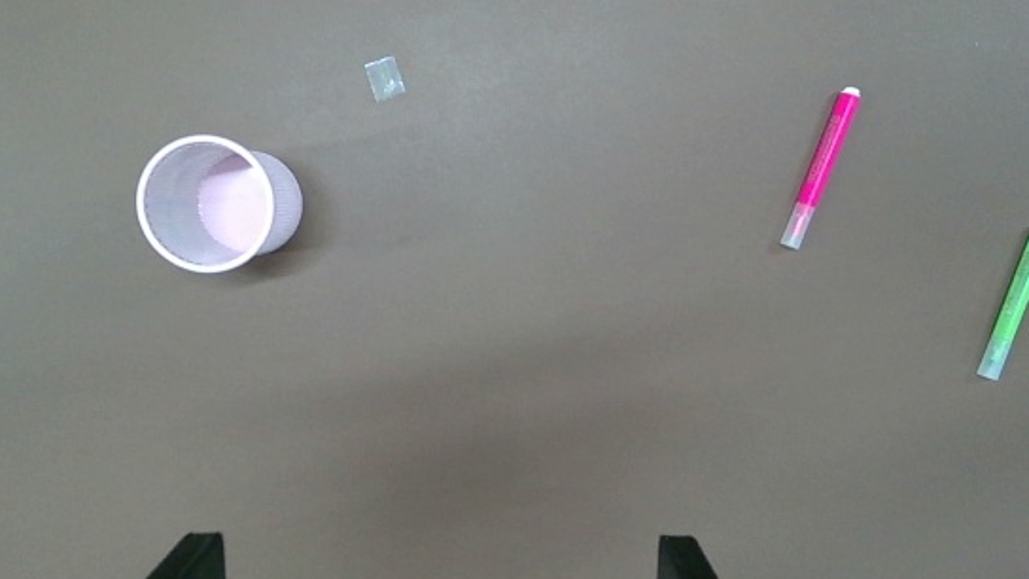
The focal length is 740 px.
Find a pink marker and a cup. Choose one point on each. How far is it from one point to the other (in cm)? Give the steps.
Pink marker: pixel (827, 154), depth: about 56.6 cm
Cup: pixel (216, 201), depth: about 56.7 cm
Offset across the image: about 47.5 cm
Depth offset = 56.7 - 56.6 = 0.1 cm
Total distance = sqrt(offset across the image^2 + depth offset^2) = sqrt(47.5^2 + 0.1^2) = 47.5 cm
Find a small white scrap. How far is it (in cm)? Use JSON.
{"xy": [384, 78], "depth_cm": 56.3}
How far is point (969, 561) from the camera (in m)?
0.620
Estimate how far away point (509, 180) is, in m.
0.574
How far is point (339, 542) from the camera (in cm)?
61.0
